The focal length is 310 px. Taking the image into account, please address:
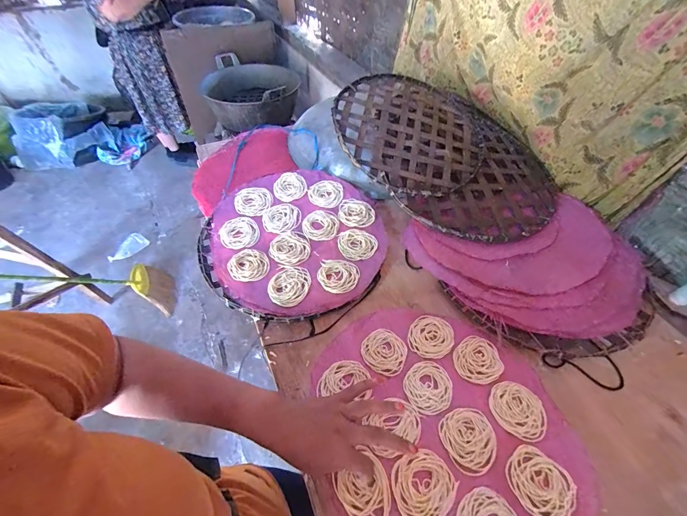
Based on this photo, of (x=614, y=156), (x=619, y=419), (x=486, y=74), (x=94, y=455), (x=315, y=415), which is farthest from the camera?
(x=486, y=74)

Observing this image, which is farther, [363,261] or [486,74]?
[486,74]

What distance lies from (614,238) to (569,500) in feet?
1.576

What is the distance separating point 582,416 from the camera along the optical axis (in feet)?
1.522

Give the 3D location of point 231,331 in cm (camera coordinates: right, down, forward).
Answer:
(-55.2, 36.6, 155.8)

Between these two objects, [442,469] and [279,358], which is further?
[279,358]

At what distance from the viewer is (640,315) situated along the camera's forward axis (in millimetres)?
518

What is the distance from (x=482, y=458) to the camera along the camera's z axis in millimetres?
414

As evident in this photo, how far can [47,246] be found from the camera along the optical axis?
7.143 feet

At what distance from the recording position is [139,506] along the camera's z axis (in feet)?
0.723

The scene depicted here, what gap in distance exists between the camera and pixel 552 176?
738mm

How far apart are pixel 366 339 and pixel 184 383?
0.882 ft

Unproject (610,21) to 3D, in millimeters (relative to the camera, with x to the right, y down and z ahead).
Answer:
(456, -403, 538)

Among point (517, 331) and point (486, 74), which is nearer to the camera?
point (517, 331)

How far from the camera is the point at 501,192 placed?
700 millimetres

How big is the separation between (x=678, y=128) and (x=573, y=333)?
0.413m

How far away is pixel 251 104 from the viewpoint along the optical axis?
1.501 metres

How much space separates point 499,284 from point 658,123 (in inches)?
16.18

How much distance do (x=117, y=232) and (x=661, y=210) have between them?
8.593 feet

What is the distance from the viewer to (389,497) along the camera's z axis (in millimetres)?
387

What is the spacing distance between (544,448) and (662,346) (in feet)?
0.949

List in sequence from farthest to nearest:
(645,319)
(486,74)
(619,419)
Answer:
1. (486,74)
2. (645,319)
3. (619,419)

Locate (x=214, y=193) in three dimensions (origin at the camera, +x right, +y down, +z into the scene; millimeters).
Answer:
(-293, -146, 717)
